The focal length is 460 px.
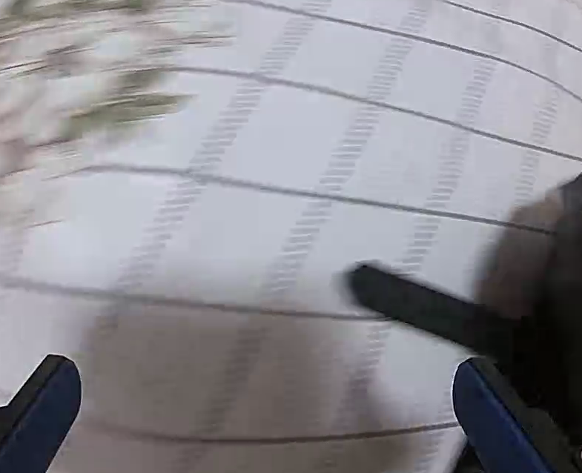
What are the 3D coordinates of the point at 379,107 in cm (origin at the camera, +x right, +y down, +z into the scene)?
(5.5, -7.8, 26.7)

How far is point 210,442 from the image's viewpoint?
0.198 metres

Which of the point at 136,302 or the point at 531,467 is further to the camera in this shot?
the point at 136,302

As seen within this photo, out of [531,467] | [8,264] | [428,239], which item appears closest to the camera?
[531,467]

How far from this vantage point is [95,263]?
7.94 inches

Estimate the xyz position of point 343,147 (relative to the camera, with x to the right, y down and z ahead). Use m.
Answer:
(0.030, -0.050, 0.255)

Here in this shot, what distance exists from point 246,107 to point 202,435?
0.170 meters

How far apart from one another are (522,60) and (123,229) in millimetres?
325

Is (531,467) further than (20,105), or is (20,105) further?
(20,105)

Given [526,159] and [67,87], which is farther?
[526,159]

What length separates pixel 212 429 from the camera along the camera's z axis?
199 millimetres

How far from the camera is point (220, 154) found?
0.757ft

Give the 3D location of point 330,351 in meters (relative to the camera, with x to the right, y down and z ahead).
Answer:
(0.020, 0.057, 0.222)

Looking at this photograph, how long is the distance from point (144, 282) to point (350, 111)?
15.1 cm

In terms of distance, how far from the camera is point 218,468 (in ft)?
0.642

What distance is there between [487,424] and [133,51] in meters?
0.241

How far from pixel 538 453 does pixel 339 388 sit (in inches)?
6.10

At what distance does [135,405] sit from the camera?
193 millimetres

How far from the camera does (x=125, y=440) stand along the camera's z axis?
188 mm

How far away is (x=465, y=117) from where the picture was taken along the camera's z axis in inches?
11.29

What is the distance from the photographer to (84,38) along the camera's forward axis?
0.223 metres

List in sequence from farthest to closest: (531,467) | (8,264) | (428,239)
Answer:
(428,239)
(8,264)
(531,467)

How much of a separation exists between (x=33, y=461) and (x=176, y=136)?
180 mm
